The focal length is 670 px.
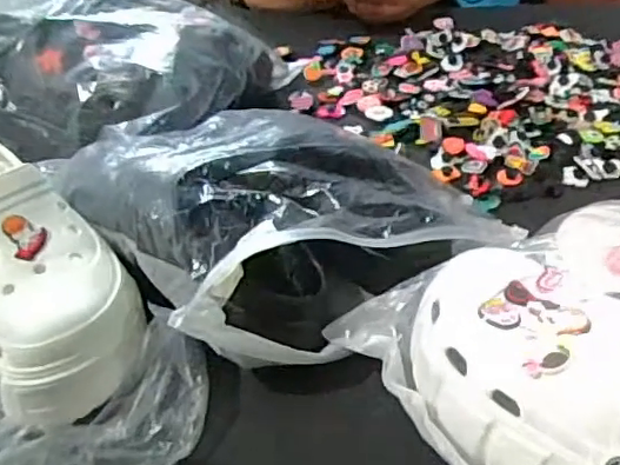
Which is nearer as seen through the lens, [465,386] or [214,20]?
[465,386]

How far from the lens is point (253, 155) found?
48.5cm

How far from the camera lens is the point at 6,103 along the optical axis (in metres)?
0.641

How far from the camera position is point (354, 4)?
86.2cm

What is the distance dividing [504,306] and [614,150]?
1.084 ft

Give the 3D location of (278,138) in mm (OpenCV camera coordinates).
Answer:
(-24, -72, 516)

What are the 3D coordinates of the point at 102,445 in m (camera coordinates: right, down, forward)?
(-0.126, 0.129, 0.415)

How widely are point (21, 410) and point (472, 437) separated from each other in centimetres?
26.5

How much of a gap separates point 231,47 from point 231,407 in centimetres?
39.6

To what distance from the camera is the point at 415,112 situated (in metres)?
0.694

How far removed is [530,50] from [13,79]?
0.563m

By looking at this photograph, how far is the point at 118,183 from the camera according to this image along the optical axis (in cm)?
48.7

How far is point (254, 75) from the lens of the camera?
71.2 centimetres

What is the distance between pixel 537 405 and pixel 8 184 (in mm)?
355

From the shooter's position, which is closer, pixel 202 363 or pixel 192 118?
pixel 202 363

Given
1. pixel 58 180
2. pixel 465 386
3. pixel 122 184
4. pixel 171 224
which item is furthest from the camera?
pixel 58 180

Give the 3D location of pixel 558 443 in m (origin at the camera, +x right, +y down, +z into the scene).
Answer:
(0.123, 0.104, 0.328)

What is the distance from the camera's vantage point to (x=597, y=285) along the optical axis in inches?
15.32

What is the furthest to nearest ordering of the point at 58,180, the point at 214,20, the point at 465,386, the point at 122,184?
the point at 214,20 → the point at 58,180 → the point at 122,184 → the point at 465,386

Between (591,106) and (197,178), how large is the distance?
45.0cm

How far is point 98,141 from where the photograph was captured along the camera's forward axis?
578 mm

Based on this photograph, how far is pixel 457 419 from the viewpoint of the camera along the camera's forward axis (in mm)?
375
